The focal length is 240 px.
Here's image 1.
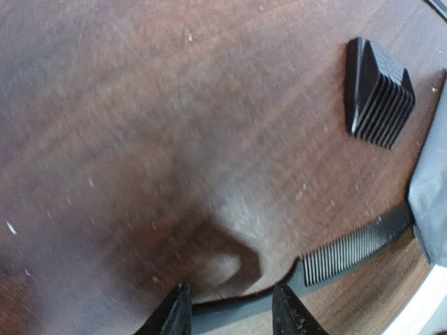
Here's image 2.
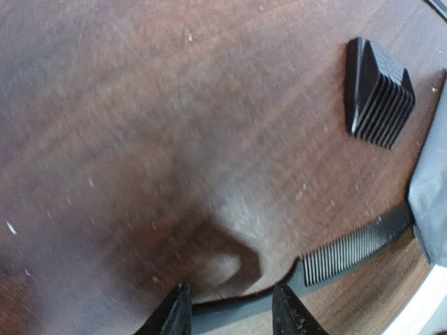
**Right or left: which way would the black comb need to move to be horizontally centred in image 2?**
Left

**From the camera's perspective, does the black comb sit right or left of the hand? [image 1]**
Right

